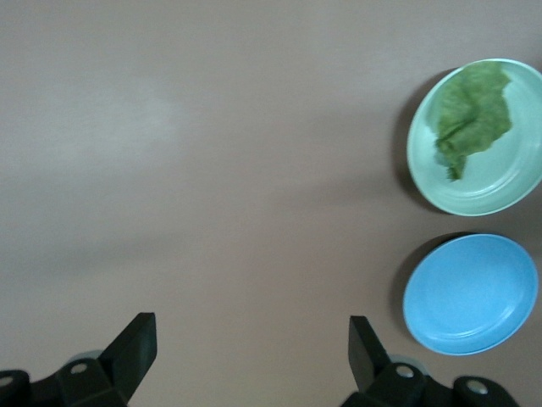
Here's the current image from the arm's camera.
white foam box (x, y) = no white foam box in view
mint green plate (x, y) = (500,199)
